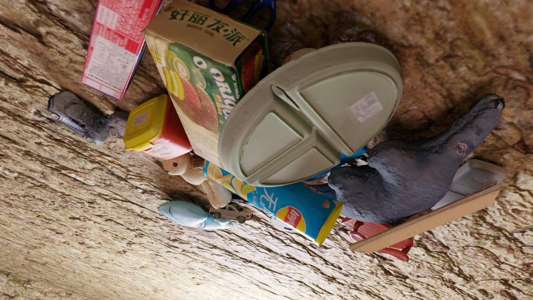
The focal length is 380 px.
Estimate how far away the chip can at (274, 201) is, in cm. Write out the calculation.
Edge pixels: (204, 161), (327, 236)
True size across the view ≈ 21.7 cm
Size in pixels = √((327 − 204)² + (236 − 161)²) = 144 px
Distance = focal length × true size / size in pixels = 380 × 21.7 / 144 = 57.3 cm
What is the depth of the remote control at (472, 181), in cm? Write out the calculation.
Edge pixels: (431, 208), (504, 177)
True size across the view ≈ 12.1 cm
Size in pixels = √((504 − 431)² + (208 − 177)²) = 79 px
Distance = focal length × true size / size in pixels = 380 × 12.1 / 79 = 58.2 cm
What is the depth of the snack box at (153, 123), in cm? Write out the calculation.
Edge pixels: (142, 103), (167, 159)
True size across the view ≈ 9.2 cm
Size in pixels = √((167 − 142)² + (159 − 103)²) = 61 px
Distance = focal length × true size / size in pixels = 380 × 9.2 / 61 = 57.3 cm
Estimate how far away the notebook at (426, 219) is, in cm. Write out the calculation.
Edge pixels: (352, 251), (500, 187)
True size across the view ≈ 24.5 cm
Size in pixels = √((500 − 352)² + (251 − 187)²) = 161 px
Distance = focal length × true size / size in pixels = 380 × 24.5 / 161 = 57.8 cm
